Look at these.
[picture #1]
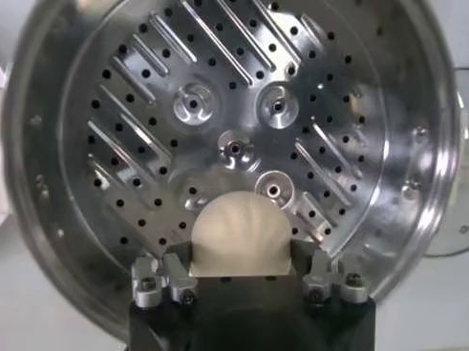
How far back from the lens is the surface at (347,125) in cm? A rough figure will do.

28 centimeters.

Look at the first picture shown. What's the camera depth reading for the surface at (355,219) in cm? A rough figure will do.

30 centimeters.

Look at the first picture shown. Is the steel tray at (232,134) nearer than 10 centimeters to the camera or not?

No.

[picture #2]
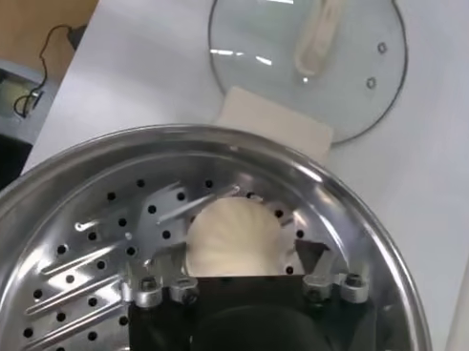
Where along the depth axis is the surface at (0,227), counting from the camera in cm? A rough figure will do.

19 centimeters.

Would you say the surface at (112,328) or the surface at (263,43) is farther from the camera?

The surface at (263,43).

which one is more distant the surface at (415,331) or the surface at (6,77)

The surface at (6,77).

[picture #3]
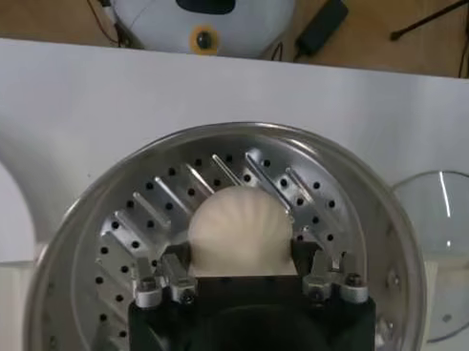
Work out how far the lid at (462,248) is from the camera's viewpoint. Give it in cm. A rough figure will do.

51 centimeters.

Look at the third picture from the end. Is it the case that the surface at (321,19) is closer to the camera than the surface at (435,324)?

Yes.

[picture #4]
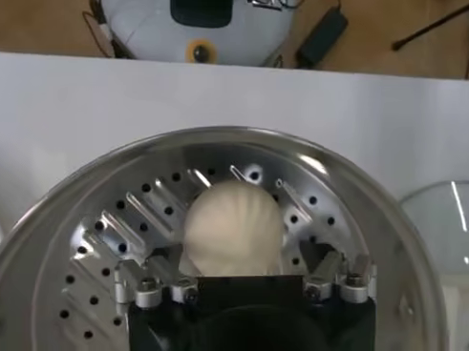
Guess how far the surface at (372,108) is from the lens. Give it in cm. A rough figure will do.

43 centimeters.

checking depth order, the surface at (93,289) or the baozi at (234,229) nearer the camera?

The baozi at (234,229).

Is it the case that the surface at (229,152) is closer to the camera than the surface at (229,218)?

No.

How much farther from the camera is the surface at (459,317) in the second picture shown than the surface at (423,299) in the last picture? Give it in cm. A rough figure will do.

21 centimeters.

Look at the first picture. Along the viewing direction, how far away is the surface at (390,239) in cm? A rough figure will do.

26 centimeters.

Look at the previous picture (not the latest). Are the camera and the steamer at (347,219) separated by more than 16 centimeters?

Yes.

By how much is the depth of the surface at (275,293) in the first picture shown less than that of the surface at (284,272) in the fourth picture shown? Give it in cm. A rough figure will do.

11 centimeters.

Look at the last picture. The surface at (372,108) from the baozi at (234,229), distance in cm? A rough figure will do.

32 centimeters.

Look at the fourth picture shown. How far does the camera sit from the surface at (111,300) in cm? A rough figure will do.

25 centimeters.

